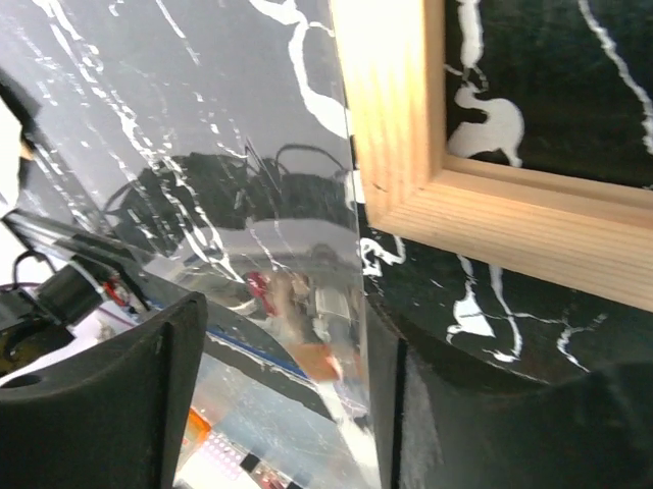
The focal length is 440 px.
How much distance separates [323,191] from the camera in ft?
0.537

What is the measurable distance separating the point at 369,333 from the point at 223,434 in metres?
0.812

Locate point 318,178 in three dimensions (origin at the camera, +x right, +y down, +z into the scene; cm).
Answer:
(-0.3, -2.4, 16.1)

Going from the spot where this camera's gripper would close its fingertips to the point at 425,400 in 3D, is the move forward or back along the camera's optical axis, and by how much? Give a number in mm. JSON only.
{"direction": "back", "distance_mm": 71}

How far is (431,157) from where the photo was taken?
0.331 feet

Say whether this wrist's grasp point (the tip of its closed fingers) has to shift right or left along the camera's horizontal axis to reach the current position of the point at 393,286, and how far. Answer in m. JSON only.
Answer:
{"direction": "right", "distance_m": 0.042}

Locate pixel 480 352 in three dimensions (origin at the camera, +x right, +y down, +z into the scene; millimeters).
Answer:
(59, 42, 172)

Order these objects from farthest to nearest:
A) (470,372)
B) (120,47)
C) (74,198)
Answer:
(74,198) → (120,47) → (470,372)

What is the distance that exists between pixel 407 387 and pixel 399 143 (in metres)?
0.053

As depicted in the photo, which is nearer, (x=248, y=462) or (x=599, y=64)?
(x=599, y=64)

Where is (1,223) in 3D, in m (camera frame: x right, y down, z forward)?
(-0.545, -0.035, 0.708)

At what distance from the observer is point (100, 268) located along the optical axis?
490 millimetres

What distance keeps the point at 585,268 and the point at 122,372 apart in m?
0.094

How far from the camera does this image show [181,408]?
0.388ft

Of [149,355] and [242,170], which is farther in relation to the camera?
[242,170]

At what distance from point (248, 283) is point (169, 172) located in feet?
0.262

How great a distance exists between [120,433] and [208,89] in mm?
127

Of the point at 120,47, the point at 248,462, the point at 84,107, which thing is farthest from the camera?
the point at 248,462

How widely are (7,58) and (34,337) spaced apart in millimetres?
302

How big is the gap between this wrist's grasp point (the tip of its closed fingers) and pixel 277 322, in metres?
0.132

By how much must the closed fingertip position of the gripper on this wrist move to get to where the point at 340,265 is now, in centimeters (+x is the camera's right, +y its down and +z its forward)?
(2.1, -1.0, 4.1)

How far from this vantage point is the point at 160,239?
0.309m

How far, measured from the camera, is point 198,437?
2.684 ft

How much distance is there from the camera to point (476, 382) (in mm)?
72

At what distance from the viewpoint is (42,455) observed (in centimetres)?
5.4

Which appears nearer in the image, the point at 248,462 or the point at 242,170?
the point at 242,170

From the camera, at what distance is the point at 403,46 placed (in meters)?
0.087
